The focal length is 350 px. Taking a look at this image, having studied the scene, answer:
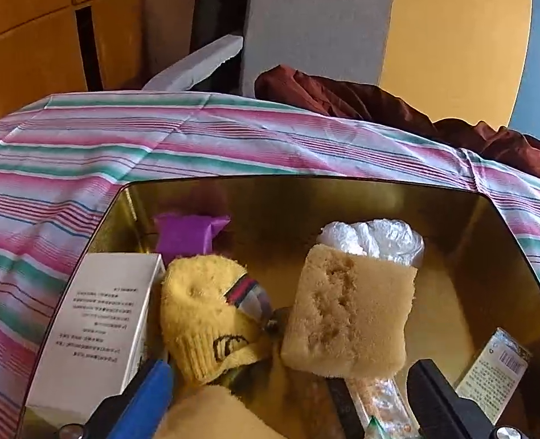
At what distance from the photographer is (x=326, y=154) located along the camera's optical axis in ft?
1.203

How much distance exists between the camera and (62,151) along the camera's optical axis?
0.400 metres

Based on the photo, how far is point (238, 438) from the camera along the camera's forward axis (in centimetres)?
11.9

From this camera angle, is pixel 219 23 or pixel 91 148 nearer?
pixel 91 148

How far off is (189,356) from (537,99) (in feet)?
3.426

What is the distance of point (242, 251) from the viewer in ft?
0.847

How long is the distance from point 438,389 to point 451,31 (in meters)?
0.940

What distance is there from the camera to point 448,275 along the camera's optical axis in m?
0.240

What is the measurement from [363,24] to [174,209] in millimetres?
799

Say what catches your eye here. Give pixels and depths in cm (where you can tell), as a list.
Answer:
- yellow knit sock (205, 317): 16.1 cm
- white carton (102, 317): 15.3 cm
- clear plastic bag (376, 234)
- gold-lined box (507, 232): 20.3 cm
- thick tan sponge (350, 311): 16.0 cm
- striped cloth (5, 186): 35.0 cm

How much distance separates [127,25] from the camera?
3.468 feet

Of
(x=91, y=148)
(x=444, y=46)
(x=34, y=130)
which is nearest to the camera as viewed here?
(x=91, y=148)

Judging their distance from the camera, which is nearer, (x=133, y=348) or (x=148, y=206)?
(x=133, y=348)

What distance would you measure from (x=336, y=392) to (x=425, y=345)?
8.0 centimetres

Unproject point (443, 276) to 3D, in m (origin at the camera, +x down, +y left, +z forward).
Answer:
(0.041, -0.131, 0.240)

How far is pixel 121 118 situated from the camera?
0.450 m

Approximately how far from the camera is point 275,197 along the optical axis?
0.843 feet

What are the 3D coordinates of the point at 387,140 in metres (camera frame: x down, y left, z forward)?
(-0.095, -0.135, 0.387)
